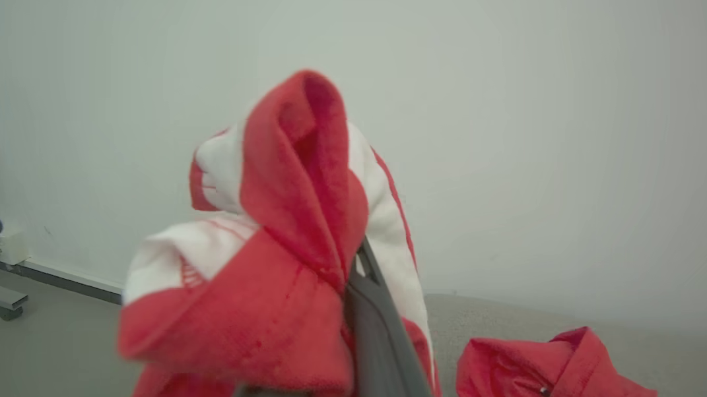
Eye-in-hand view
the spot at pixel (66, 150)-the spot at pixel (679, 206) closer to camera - The spot at pixel (679, 206).
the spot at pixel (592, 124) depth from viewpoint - 0.491 metres.
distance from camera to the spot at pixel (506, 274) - 0.613 metres.
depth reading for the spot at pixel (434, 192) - 0.583 metres.
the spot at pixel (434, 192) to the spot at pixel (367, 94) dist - 0.206 metres.
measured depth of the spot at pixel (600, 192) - 0.528 metres.
